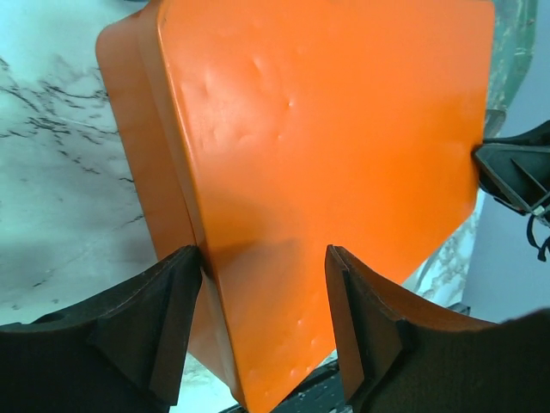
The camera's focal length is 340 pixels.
[request] How far does the camera sit from the spot at (318,205)?
1. 0.171 meters
2. 0.046 meters
3. 0.089 meters
[reply] 1
[request] I want the one farther from the camera, the spot at (245,379) or the spot at (509,286).
1. the spot at (509,286)
2. the spot at (245,379)
[reply] 1
[request] Could you figure out which of the spot at (406,64) and the spot at (205,292) is farther away?
1. the spot at (406,64)
2. the spot at (205,292)
[reply] 1
[request] Need depth of the spot at (333,44) from the camera.
1. 0.155 meters
2. 0.298 meters
[reply] 1
[request] From where this photo was taken, how far away is the spot at (233,145)?
1. 0.804 meters
2. 0.239 meters
3. 0.130 meters
4. 0.438 meters
[reply] 3
[request] Estimate, in the real 3D scene, the distance from the spot at (333,44) to the spot at (406,64).
1. 0.020 meters
2. 0.073 meters
3. 0.011 meters
4. 0.039 meters
[reply] 2
